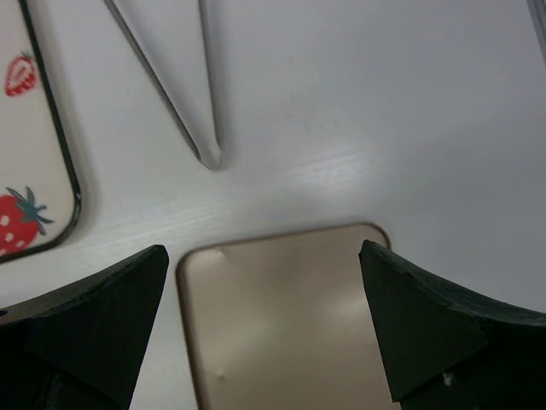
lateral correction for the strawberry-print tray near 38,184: left: 8.1 inches
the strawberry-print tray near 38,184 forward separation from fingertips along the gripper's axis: 5.1 inches
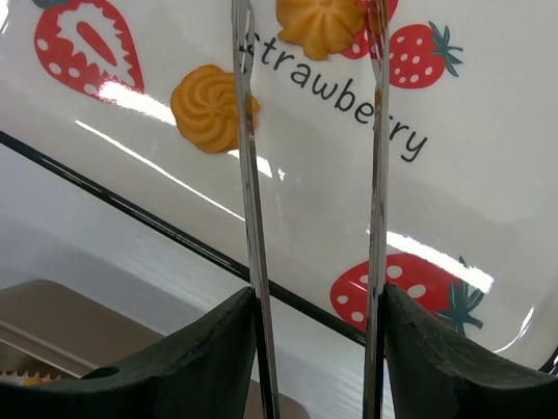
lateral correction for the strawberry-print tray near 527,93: right: 4.2 inches
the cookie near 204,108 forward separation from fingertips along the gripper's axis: 3.7 inches
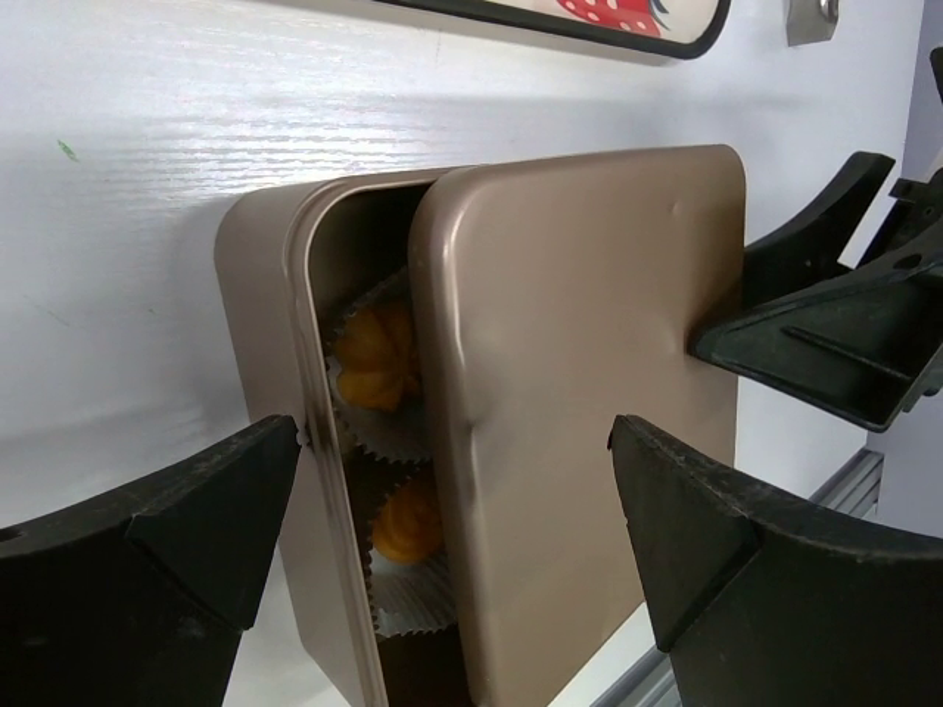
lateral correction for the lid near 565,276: right: 1.3 inches
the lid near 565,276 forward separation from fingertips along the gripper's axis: 1.8 inches
